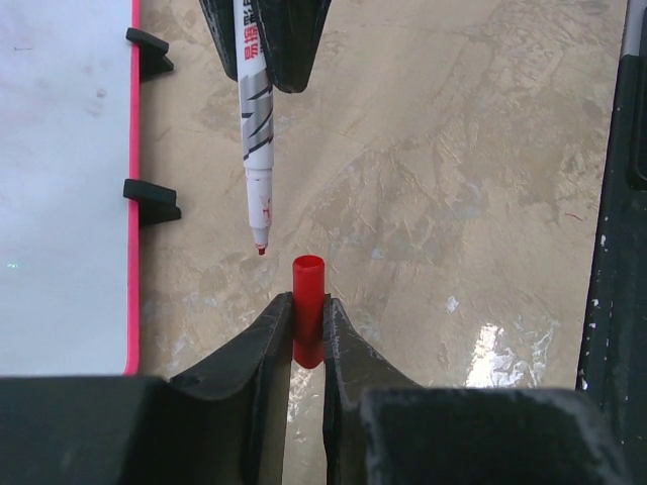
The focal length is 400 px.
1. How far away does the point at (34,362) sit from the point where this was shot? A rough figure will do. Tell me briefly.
18 centimeters, roughly.
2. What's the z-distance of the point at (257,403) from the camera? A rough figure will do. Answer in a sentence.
It's about 8 centimeters away.
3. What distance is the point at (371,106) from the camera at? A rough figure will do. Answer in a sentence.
It's 30 centimeters away.
